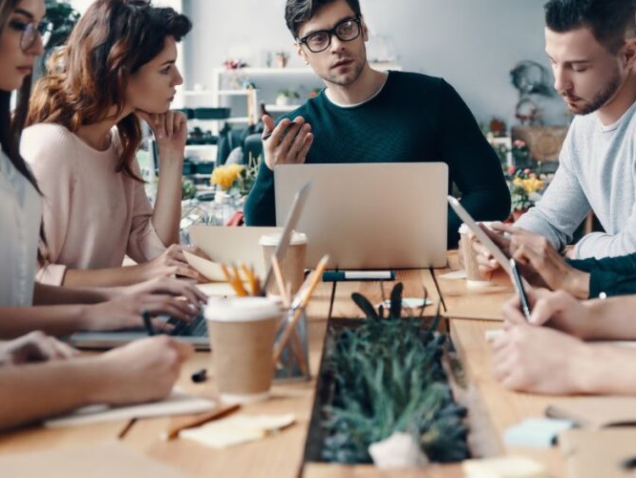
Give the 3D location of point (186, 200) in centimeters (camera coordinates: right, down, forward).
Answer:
(-54, -16, 436)

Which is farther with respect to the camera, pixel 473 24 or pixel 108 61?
pixel 473 24

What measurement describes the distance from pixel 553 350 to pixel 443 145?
179 centimetres

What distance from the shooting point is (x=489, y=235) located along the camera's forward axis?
208 cm

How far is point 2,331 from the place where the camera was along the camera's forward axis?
156 cm

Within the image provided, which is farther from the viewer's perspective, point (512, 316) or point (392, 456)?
point (512, 316)

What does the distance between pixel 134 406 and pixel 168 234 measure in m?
1.63

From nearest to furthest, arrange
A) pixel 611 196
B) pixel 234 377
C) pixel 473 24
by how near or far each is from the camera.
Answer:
pixel 234 377
pixel 611 196
pixel 473 24

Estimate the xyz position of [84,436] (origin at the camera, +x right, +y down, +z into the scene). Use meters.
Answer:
(-0.25, 0.21, 1.14)

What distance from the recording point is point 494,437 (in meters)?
1.14

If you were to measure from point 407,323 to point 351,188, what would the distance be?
0.74 metres

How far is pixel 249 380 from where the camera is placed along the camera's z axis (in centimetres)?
128

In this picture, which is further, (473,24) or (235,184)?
(473,24)

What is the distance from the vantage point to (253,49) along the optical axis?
402 inches

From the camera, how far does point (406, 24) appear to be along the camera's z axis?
10.1m

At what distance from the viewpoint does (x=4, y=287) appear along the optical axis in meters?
1.79

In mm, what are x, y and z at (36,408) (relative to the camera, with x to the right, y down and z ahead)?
(-306, 184, 1158)

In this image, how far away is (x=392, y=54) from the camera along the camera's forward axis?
397 inches

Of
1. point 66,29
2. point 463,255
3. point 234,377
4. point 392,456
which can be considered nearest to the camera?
point 392,456

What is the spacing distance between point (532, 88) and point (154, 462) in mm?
9555

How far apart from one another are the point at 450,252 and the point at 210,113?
505cm

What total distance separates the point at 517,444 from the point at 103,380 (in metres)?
0.47

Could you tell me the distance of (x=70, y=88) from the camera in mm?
2493
